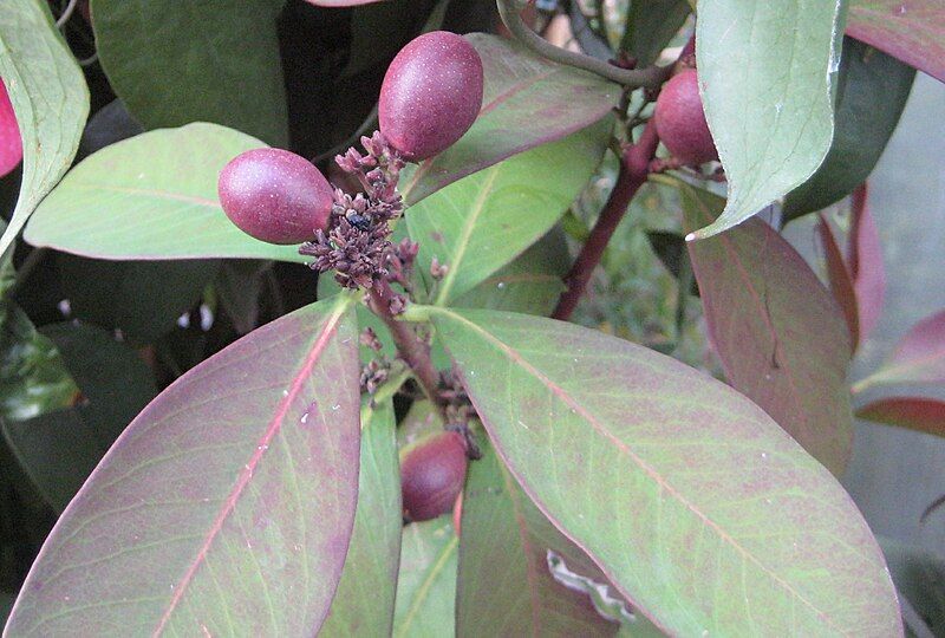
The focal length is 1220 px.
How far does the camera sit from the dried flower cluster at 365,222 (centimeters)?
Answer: 17.8
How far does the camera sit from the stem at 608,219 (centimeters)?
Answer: 24.7
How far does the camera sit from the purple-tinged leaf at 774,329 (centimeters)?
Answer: 22.3
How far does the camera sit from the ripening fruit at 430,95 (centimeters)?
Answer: 17.3
